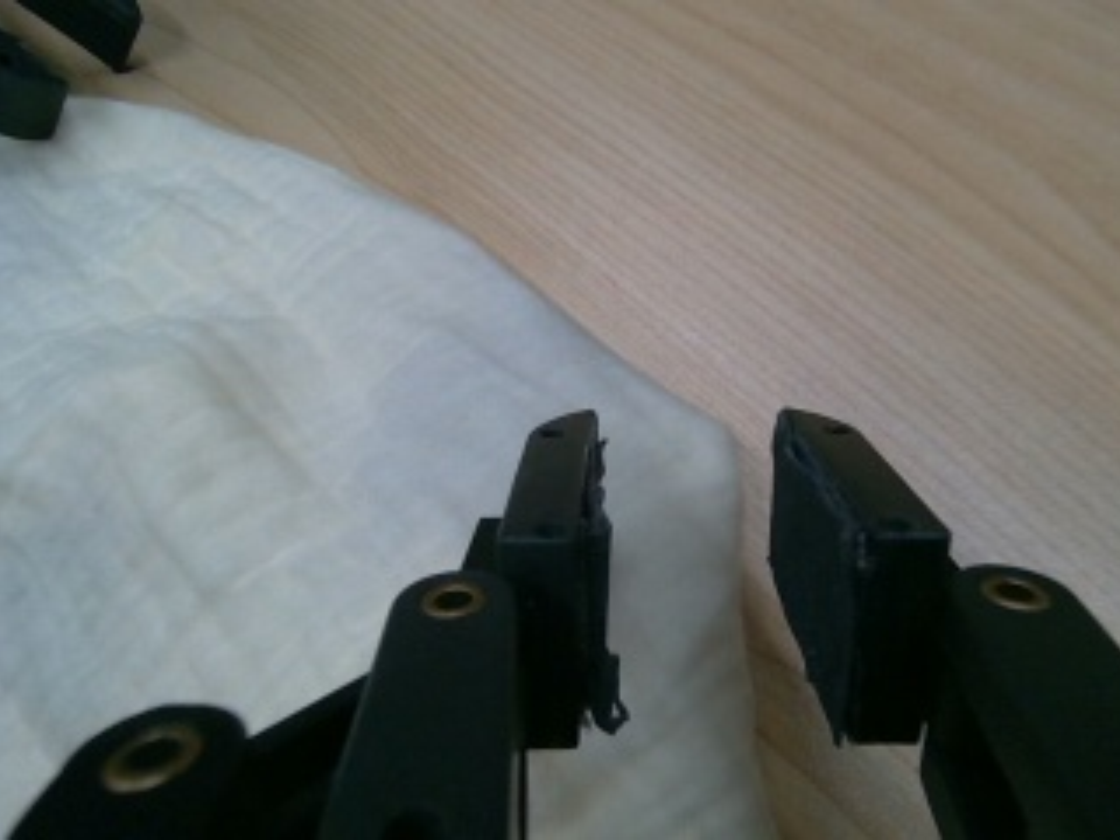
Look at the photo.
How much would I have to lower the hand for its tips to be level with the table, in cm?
approx. 2.5 centimeters
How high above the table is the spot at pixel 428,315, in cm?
approx. 0.0 centimeters
